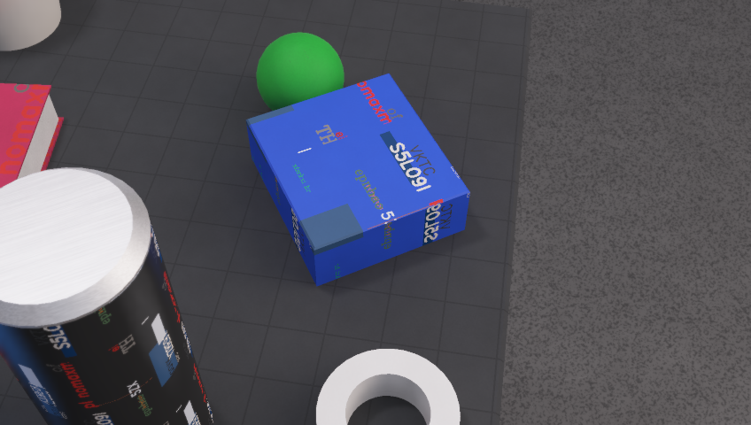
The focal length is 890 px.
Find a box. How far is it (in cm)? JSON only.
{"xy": [356, 177], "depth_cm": 38.9}
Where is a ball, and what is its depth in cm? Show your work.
Position in the image: (298, 70)
Endpoints: (257, 80), (337, 54)
Span in pixels = √((337 − 257)² + (80 − 54)²) = 84 px
Physical span ≈ 4.0 cm
Distance = focal length × physical span ÷ span in pixels = 890 × 4.0 ÷ 84 = 42.4 cm
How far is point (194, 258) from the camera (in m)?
0.40
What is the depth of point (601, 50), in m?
1.47
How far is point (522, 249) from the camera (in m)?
1.22
